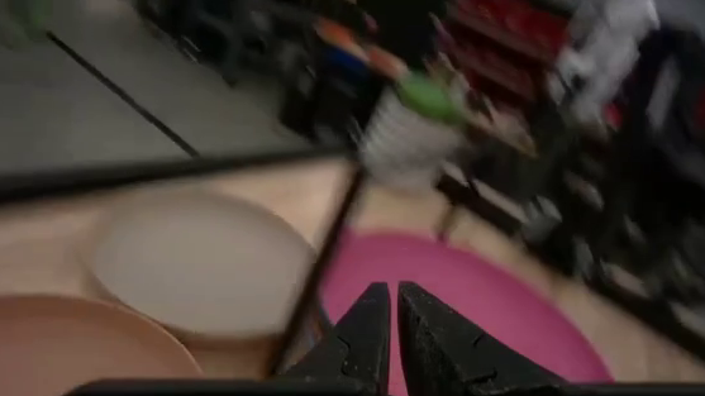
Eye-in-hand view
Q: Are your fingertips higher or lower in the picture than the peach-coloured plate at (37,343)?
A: In the picture, the fingertips appear higher than the peach-coloured plate at (37,343).
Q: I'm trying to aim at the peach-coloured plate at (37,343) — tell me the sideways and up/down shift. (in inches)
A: Translate 7.6 in left and 3.2 in down.
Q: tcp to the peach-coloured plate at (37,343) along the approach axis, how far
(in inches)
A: Around 3.8 in to go.
